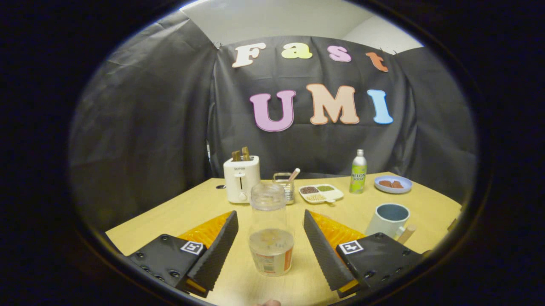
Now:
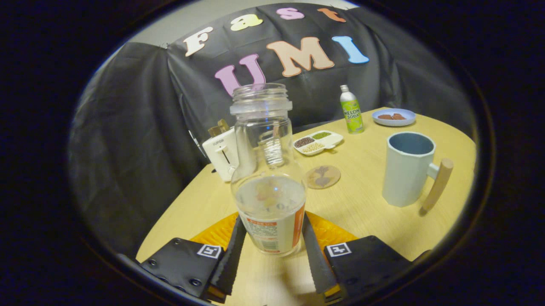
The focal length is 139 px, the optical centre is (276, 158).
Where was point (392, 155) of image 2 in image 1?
[375, 218]
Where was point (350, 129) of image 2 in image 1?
[351, 189]
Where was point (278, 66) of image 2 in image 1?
[309, 110]
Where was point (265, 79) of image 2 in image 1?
[293, 120]
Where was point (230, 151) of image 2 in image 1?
[247, 179]
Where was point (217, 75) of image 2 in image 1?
[252, 98]
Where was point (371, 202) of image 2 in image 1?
hidden
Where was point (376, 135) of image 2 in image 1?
[371, 198]
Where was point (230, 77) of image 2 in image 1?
[263, 106]
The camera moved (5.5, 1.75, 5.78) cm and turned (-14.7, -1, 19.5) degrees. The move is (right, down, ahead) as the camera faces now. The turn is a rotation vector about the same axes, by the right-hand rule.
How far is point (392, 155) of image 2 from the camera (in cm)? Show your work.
Same point in image 1: (375, 218)
Lens distortion: too large to triangulate
Depth by eye ≈ 12.3 cm
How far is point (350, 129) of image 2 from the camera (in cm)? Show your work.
Same point in image 1: (351, 189)
Lens distortion: too large to triangulate
Depth by eye ≈ 41.8 cm
